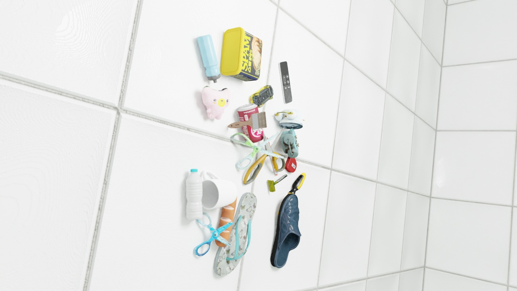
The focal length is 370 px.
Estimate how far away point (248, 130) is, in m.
1.110
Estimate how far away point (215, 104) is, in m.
1.011
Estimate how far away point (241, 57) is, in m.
1.060
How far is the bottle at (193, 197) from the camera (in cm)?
99.1
